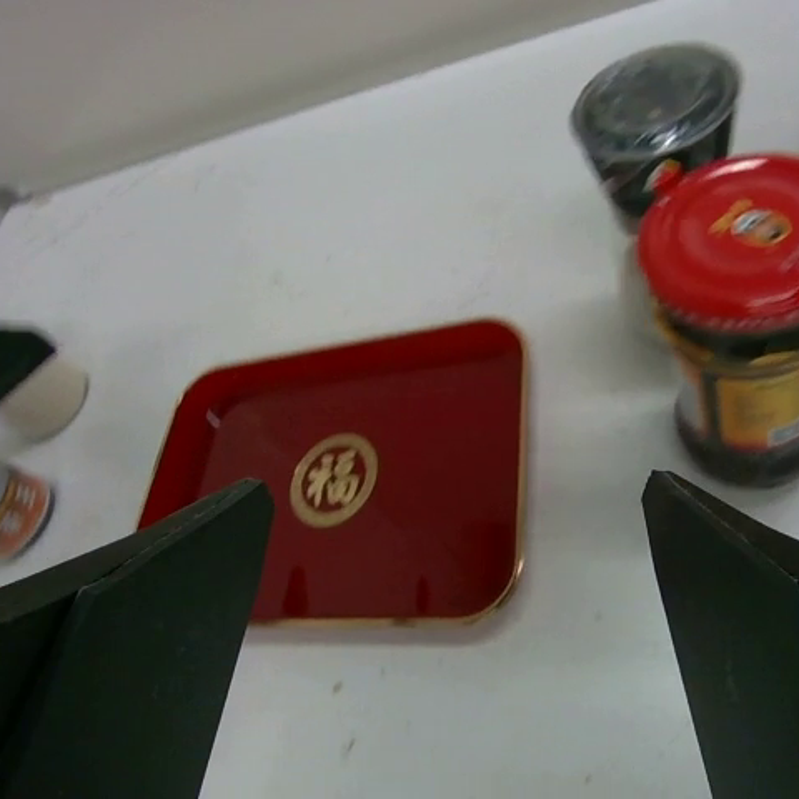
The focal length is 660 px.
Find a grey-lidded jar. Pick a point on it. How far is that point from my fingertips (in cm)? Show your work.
Where the fingertips would meet: pixel (455, 490), depth ≈ 14.9 cm
Grey-lidded jar: pixel (653, 115), depth ≈ 23.8 cm
Forward = object depth - fingertip depth = 23.8 - 14.9 = 8.9 cm
Right of the fingertips ≈ 6.9 cm
Down from the fingertips ≈ -12.5 cm
Distance = √(forward² + right² + down²) = √(8.9² + 6.9² + (-12.5)²) = 16.8 cm
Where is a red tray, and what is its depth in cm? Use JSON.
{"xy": [387, 441], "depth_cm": 37.2}
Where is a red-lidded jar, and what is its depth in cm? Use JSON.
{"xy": [753, 245], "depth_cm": 19.0}
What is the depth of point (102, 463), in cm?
45.3
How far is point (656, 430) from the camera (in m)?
0.32
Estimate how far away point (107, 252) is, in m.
0.60
